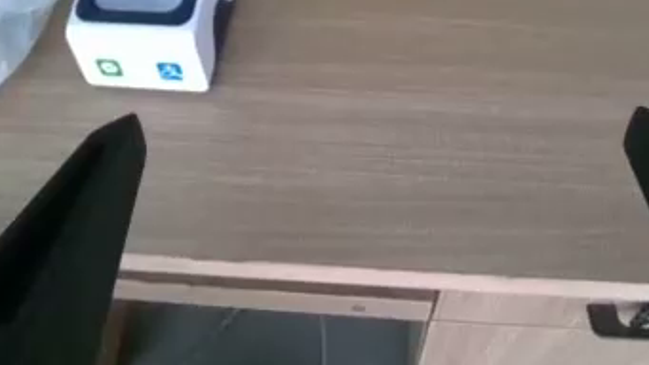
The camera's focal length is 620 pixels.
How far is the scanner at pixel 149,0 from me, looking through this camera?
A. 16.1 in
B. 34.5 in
A. 16.1 in
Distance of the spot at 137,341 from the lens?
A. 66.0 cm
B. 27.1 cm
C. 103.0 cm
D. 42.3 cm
C. 103.0 cm
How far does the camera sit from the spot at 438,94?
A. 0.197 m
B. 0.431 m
B. 0.431 m
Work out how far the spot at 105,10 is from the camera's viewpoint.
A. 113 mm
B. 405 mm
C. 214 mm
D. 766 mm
B. 405 mm
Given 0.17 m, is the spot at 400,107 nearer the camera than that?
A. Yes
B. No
B. No
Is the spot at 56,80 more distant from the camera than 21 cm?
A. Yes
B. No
A. Yes
